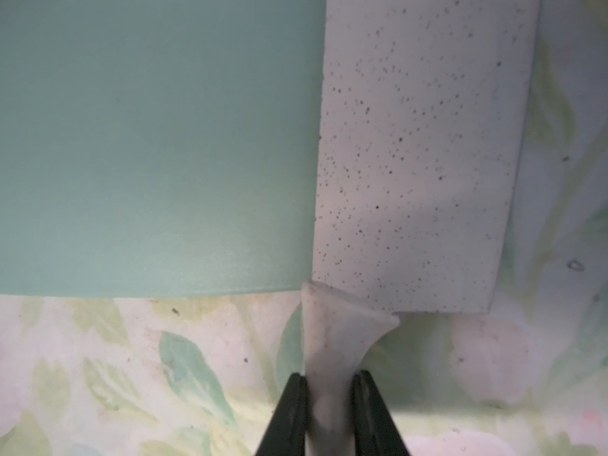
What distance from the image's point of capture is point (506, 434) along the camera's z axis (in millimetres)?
103

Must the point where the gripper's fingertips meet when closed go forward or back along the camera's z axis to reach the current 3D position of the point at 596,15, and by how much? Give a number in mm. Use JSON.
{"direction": "back", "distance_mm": 18}

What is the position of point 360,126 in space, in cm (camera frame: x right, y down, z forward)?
(2.0, -3.2, 8.6)

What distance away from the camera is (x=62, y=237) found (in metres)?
0.109

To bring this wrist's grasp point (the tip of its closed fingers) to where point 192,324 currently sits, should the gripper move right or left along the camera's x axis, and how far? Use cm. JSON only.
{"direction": "left", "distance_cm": 5.4}

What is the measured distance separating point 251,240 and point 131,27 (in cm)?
7.9

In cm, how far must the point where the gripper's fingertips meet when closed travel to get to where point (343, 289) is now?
3.1

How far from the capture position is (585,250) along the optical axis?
8.8 cm

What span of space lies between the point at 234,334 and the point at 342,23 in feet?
0.381

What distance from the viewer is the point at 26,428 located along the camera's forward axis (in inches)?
5.32

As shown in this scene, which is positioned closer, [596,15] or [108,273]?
[596,15]

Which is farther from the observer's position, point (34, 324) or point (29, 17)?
point (34, 324)

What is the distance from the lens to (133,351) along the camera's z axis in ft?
0.391

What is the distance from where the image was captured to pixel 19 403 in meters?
0.133

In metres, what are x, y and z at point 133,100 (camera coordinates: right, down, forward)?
(-0.060, -0.042, 0.095)

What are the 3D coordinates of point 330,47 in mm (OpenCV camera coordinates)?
(9, -55, 84)

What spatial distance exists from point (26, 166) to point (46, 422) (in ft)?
0.384

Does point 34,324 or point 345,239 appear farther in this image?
point 34,324

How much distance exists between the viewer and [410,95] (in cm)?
8.3

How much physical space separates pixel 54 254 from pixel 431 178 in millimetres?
151

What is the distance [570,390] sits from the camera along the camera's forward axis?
0.097m

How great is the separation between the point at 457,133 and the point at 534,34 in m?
0.037

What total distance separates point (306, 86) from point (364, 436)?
9.8 cm

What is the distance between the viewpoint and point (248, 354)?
0.112m

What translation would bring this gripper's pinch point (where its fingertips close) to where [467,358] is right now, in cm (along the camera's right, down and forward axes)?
(6.1, -0.2, 0.6)
